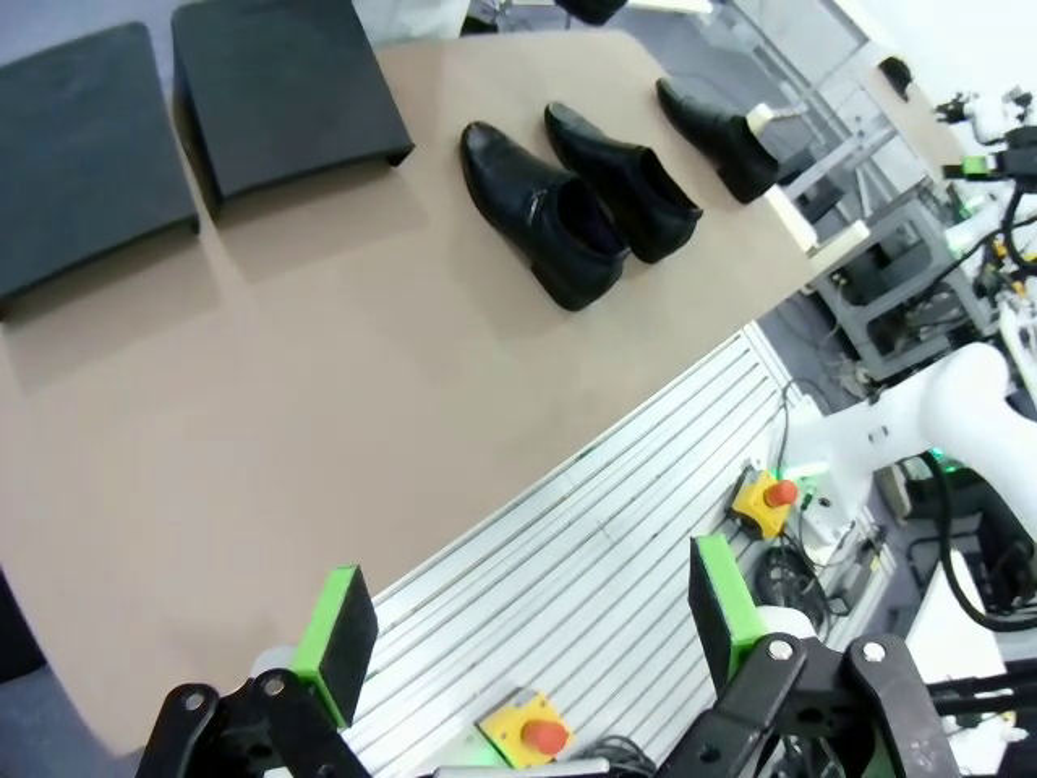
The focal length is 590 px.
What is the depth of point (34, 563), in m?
0.35
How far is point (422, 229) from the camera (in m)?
0.62
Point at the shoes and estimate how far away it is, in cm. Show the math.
Position in the image: (541, 211)
Edges: (504, 236), (576, 175)
Size in pixels = √((576 − 504)² + (236 − 175)²) = 94 px
Real size ≈ 10.6 cm
Distance from the camera = focal length × real size / size in pixels = 590 × 10.6 / 94 = 66.5 cm
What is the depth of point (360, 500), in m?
0.50
